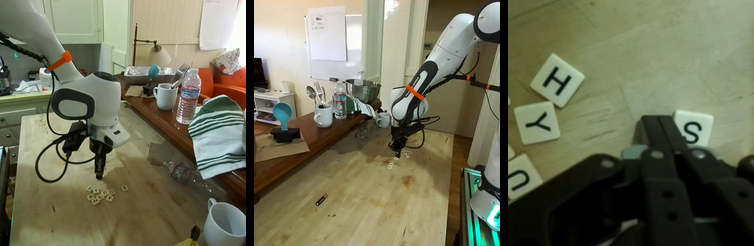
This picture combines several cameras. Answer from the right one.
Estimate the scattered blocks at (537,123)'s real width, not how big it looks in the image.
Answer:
19mm.
